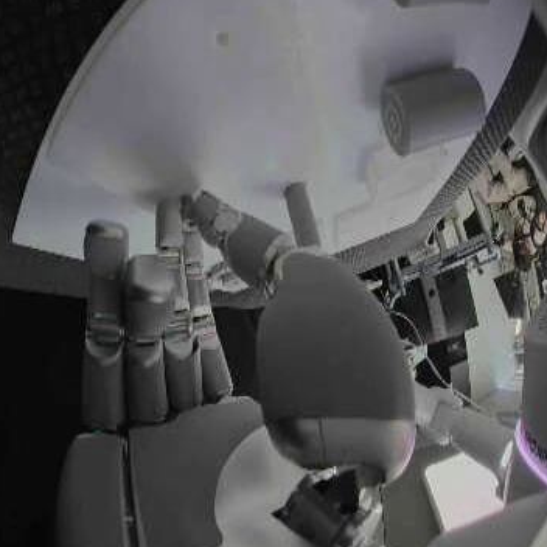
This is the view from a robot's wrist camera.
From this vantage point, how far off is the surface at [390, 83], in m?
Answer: About 0.09 meters.
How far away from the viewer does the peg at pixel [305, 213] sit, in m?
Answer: About 0.13 meters.
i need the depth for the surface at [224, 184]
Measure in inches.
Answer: About 5 inches.
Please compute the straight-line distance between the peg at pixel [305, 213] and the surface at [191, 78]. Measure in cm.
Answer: About 9 centimeters.
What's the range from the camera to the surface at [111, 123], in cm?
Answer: About 6 centimeters.
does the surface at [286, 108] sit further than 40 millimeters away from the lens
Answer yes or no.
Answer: Yes.
